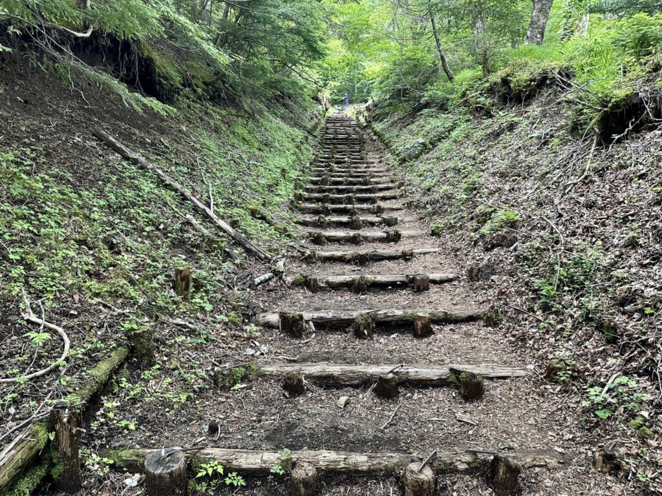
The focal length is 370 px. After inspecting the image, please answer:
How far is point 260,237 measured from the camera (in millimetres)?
6031

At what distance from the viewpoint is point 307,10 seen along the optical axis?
843cm

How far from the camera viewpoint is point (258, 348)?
3916 mm

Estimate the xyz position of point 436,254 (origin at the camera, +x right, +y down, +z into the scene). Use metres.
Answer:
(1.72, 0.10, 6.04)

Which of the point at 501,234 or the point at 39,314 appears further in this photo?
the point at 501,234

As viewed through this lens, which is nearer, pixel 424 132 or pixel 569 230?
pixel 569 230

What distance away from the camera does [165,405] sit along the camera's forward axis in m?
2.93

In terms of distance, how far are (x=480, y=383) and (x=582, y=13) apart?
35.1 ft

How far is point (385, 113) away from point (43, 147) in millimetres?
14966

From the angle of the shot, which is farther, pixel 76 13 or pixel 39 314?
pixel 76 13

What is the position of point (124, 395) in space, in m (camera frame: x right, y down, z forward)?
(-1.58, 1.13, 2.84)

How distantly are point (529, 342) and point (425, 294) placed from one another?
5.02 feet

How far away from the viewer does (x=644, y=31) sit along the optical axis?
5.63 m

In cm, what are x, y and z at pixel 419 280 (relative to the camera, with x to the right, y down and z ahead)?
(121, 45, 507)

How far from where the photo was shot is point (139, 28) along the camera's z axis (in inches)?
165

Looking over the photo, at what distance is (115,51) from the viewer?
6.63 meters

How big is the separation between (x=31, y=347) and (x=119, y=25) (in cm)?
345

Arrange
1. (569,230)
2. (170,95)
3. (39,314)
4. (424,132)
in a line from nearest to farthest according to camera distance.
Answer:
1. (39,314)
2. (569,230)
3. (170,95)
4. (424,132)

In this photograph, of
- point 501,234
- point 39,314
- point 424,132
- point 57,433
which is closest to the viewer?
point 57,433

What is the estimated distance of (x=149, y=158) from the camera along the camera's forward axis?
230 inches

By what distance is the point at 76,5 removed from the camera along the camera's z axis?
491 cm

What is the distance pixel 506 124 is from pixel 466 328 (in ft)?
17.7

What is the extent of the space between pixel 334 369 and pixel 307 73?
33.4 ft
